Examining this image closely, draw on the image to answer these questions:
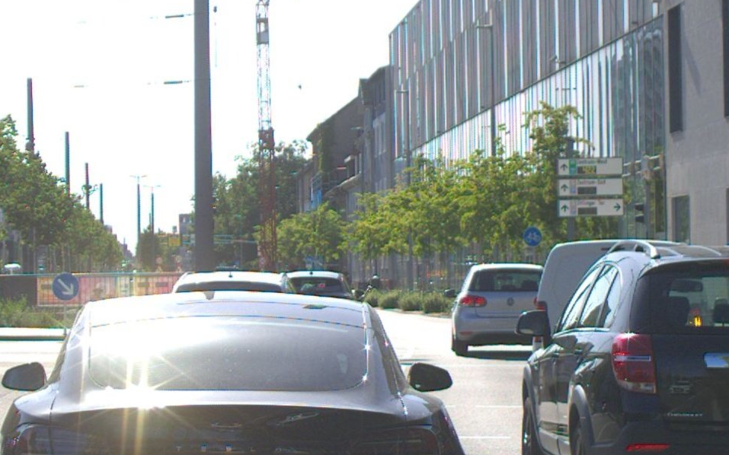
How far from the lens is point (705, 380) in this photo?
46.5 feet

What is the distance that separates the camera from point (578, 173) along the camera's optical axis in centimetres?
7197

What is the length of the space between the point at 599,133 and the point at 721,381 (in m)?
63.5

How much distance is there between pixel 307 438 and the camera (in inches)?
375

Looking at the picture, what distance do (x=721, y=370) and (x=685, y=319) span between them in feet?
1.15

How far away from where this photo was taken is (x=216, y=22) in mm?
61107

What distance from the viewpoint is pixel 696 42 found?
253ft

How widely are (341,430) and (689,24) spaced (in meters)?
69.4

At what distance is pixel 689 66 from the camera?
77753 mm

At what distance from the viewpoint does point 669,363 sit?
46.9 ft

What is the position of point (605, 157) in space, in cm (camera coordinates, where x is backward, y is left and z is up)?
(-7232, -663, 191)

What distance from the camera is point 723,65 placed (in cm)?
7314

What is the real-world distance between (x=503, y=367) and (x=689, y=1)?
4254 cm

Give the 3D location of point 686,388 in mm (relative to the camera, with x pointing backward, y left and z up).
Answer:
(-14166, -1739, -866)

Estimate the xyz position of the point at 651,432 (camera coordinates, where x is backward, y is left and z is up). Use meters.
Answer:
(-14.29, -1.56, -1.11)

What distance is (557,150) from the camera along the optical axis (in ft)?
251
